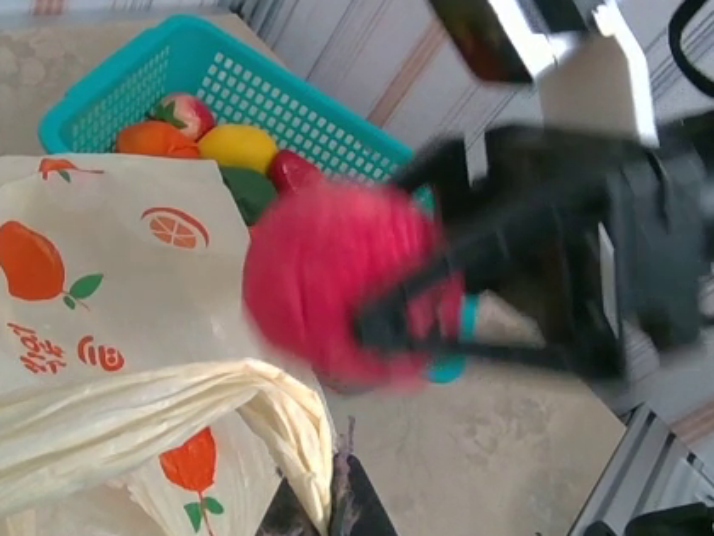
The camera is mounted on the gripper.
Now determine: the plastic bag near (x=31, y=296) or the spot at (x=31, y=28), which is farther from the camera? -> The spot at (x=31, y=28).
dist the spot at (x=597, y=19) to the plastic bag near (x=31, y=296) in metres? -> 0.272 m.
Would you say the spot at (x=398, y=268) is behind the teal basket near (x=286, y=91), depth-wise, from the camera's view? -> Nope.
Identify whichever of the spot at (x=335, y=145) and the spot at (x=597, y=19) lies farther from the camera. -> The spot at (x=335, y=145).
